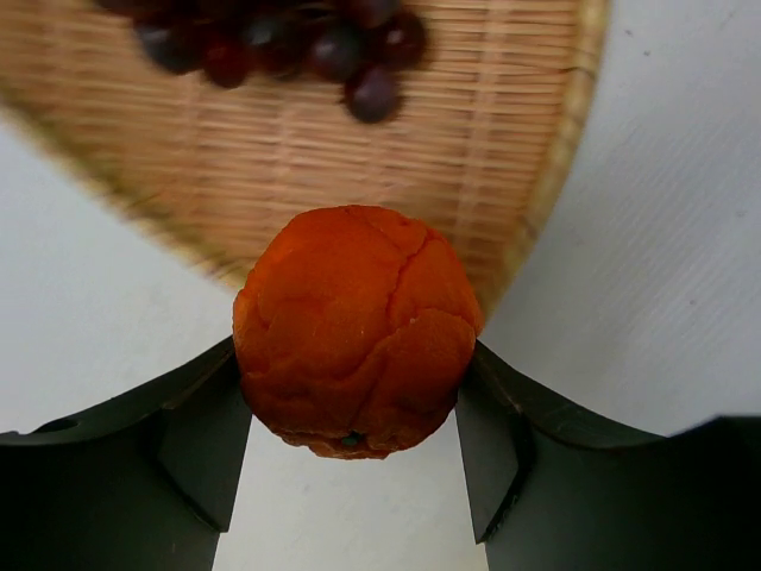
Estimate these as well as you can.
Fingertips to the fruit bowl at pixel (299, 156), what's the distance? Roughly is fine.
About 8cm from the fruit bowl at pixel (299, 156).
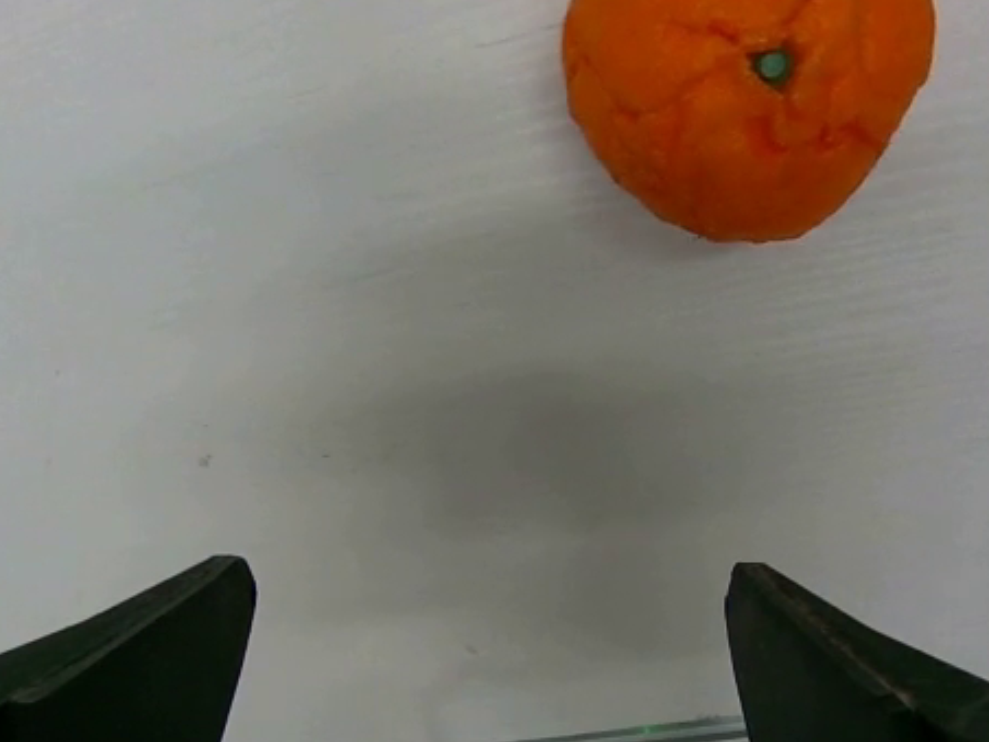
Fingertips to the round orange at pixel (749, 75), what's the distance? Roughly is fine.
About 9cm from the round orange at pixel (749, 75).
